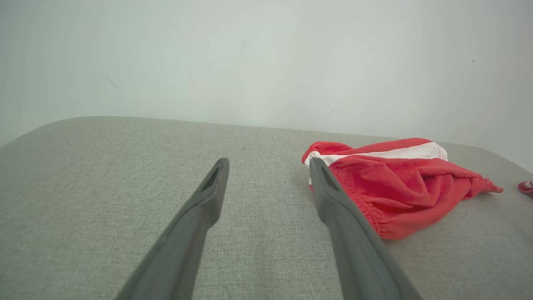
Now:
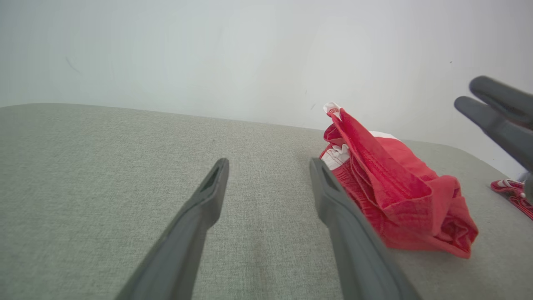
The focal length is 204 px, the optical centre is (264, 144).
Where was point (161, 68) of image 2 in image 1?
[190, 80]
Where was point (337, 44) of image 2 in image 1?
[356, 49]
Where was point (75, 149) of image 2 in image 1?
[127, 158]
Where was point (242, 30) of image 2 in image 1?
[264, 41]
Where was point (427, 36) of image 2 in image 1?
[448, 36]
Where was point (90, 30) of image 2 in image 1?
[127, 49]
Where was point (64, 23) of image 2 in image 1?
[104, 43]
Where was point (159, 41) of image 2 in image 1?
[188, 56]
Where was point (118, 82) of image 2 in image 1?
[152, 94]
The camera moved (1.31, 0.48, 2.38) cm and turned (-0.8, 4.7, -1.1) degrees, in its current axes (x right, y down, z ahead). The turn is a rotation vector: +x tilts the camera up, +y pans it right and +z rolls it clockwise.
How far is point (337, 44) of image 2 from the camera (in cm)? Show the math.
Same point in image 1: (356, 49)
Lens distortion: small
With the camera's turn undone = (356, 49) rotated by (0.8, -4.7, 1.1) degrees = (339, 50)
Shift in y = 50 - 44 = 6 px, too small to triangulate
Depth ≈ 47.0 cm
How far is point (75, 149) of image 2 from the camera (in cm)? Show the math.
Same point in image 1: (127, 158)
Lens distortion: too large to triangulate
Depth ≈ 21.6 cm
